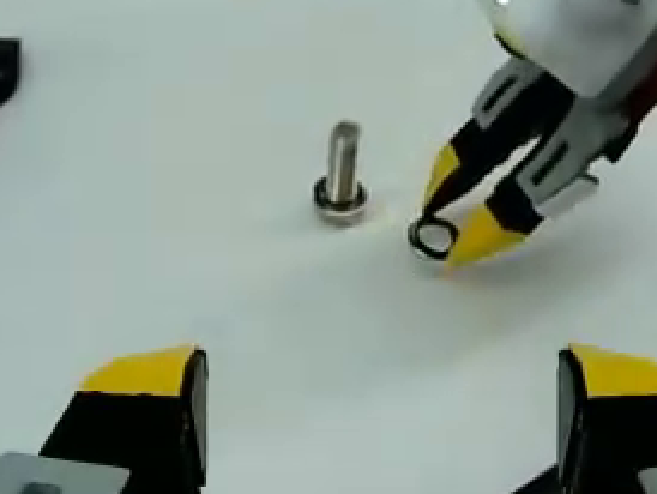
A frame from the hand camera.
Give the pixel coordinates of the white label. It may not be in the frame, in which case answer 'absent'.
absent
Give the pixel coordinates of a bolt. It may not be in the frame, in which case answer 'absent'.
<344, 171>
